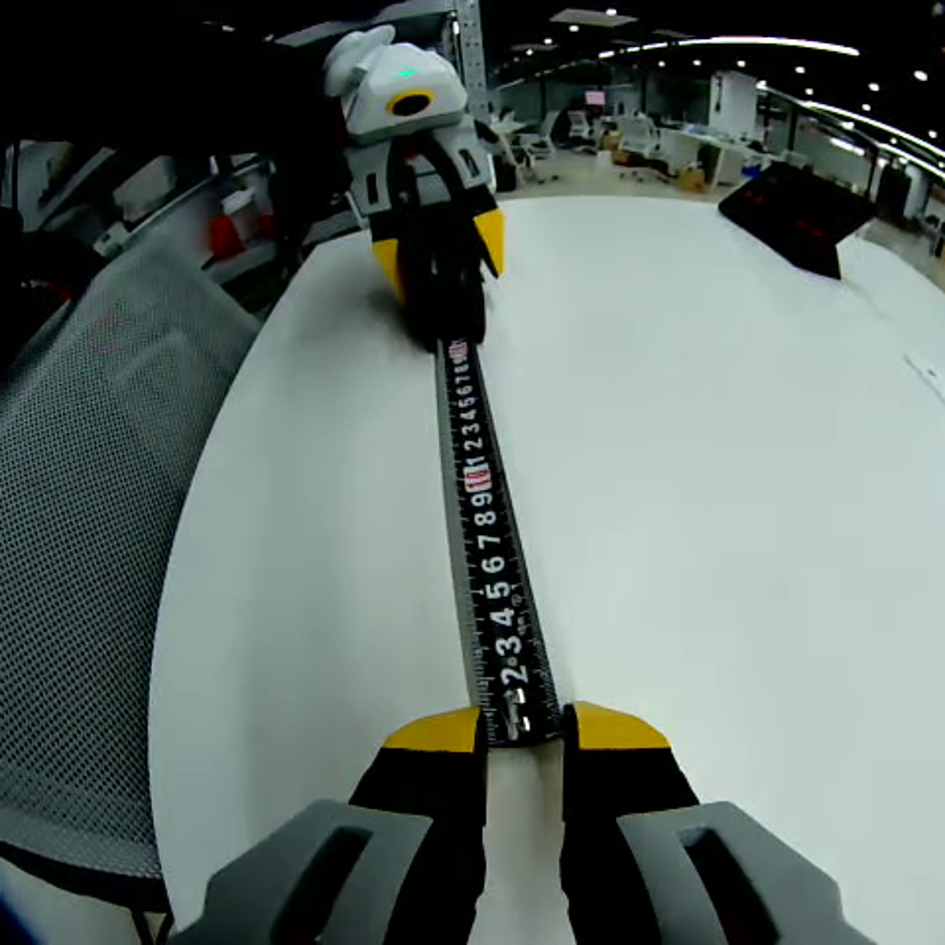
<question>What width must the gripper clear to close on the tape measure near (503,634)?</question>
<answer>2.6 centimeters</answer>
